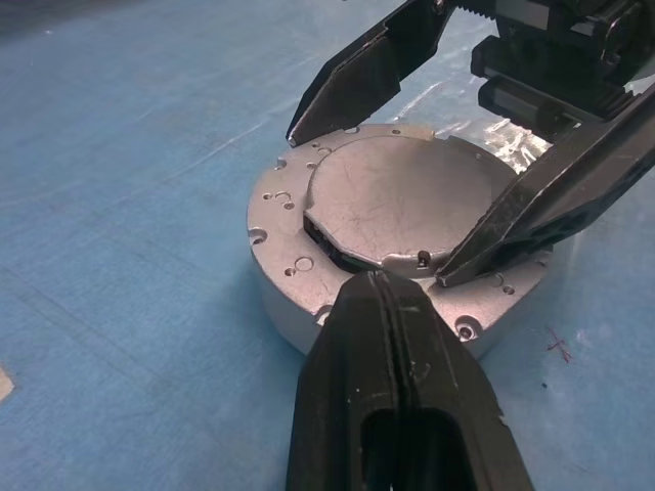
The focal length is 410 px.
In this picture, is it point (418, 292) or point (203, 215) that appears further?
point (203, 215)

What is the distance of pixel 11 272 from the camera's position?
0.512ft

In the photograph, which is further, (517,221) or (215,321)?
(215,321)

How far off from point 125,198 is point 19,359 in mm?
83

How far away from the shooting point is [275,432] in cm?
11.8

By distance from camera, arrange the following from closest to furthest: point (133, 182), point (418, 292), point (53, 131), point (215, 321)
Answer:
point (418, 292)
point (215, 321)
point (133, 182)
point (53, 131)

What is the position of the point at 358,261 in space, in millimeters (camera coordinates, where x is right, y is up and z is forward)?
(8, -3, 104)

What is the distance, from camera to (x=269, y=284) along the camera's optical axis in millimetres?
110

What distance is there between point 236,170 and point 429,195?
0.389 ft

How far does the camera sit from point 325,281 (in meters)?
0.106

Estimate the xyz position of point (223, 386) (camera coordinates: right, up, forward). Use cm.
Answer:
(-3.3, -4.3, 12.6)

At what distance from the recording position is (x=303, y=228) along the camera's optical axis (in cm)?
11.7

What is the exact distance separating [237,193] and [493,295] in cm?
12.9

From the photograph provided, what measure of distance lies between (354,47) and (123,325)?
12.8 centimetres

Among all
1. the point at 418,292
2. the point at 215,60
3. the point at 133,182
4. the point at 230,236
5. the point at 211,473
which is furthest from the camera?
the point at 215,60

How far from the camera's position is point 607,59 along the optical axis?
0.108 metres

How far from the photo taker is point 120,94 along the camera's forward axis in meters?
0.264

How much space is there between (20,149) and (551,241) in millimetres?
259

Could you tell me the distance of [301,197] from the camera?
0.126 metres

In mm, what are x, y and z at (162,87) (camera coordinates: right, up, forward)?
(-113, 111, 270)

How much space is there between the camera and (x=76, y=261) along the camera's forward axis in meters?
0.160

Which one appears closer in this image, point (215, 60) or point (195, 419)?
point (195, 419)

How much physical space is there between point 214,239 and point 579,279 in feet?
0.504
